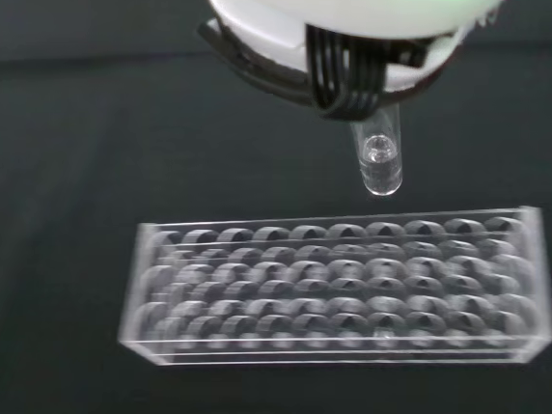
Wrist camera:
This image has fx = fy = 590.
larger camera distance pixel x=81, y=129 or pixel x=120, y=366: Pixel x=81, y=129
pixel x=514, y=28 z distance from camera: 0.508 meters
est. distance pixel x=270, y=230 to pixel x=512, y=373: 0.195 meters
